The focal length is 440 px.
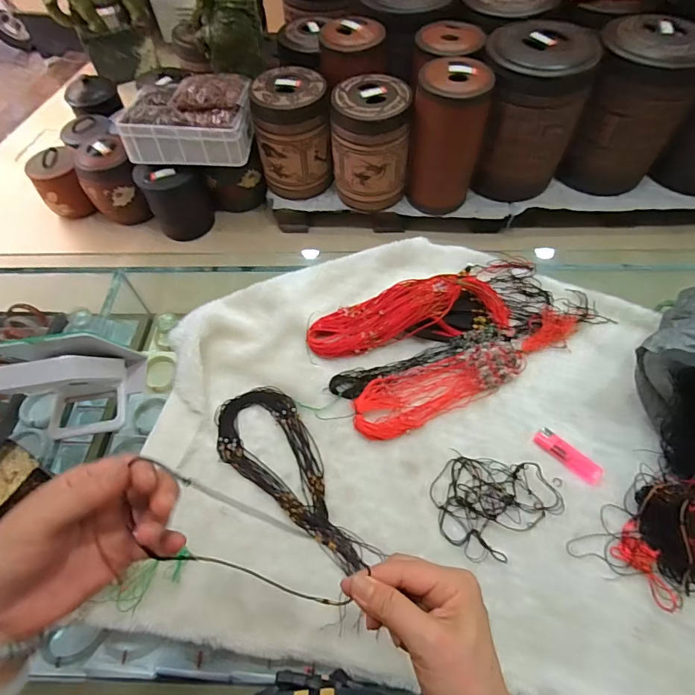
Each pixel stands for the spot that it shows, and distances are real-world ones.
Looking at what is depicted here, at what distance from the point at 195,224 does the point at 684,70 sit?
1.892 metres

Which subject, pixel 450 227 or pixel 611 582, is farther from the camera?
pixel 450 227

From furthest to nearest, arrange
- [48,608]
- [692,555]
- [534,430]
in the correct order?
[534,430] → [692,555] → [48,608]

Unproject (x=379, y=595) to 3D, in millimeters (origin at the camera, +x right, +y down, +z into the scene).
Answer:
(20, 160, 284)

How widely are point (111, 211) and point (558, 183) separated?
75.06 inches

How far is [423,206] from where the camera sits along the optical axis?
184.6 centimetres

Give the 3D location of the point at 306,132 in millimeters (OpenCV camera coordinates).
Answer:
(-152, -803, 1641)

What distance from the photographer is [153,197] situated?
185.0 centimetres

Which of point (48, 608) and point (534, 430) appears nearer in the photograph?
point (48, 608)

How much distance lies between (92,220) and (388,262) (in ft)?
6.244

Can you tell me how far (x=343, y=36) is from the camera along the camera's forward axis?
1615 millimetres

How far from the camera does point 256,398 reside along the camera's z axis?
578 mm

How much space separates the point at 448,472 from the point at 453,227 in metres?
1.569

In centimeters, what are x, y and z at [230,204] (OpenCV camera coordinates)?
(-52.5, -64.2, 197.7)

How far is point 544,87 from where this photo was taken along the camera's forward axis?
1.455 m

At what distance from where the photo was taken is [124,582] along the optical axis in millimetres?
463

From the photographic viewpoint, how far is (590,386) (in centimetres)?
57.7

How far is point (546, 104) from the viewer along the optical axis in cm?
148.6

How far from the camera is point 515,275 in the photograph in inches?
25.73

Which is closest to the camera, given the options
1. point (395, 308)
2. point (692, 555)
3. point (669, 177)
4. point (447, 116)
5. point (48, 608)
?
point (48, 608)

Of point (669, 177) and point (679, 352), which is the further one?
point (669, 177)

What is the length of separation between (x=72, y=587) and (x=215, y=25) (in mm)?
1920

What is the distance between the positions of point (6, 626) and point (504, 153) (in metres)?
1.819
